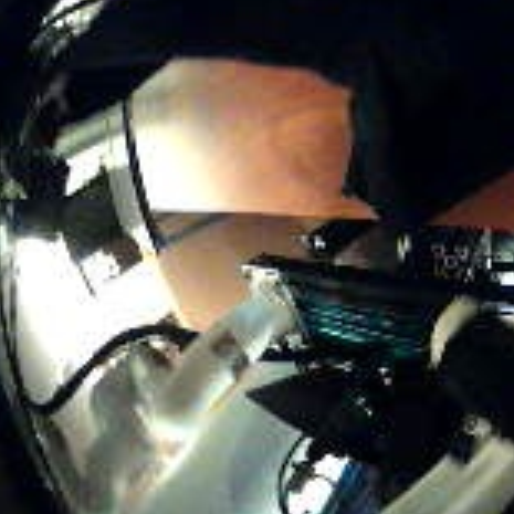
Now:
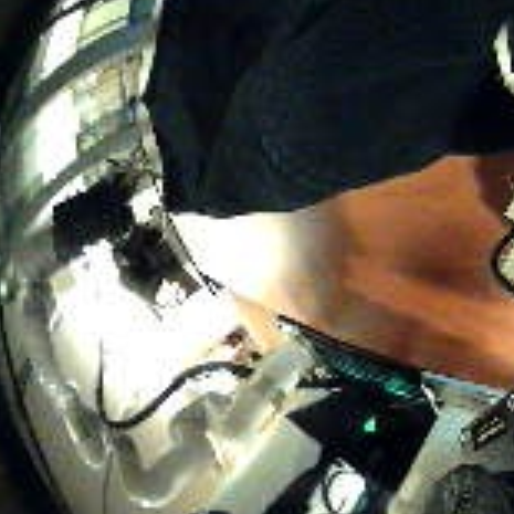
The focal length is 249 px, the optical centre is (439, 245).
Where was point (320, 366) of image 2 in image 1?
[295, 330]
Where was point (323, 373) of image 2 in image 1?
[297, 341]
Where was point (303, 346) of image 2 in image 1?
[281, 296]
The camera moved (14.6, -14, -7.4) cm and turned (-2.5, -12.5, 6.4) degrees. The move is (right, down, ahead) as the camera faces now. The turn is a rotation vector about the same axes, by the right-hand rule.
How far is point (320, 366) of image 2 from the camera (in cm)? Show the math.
Same point in image 1: (295, 330)
Lens distortion: too large to triangulate
Depth by eye ≈ 56.5 cm
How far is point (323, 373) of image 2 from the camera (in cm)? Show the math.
Same point in image 1: (297, 341)
Lens distortion: too large to triangulate
Depth by eye ≈ 58.9 cm
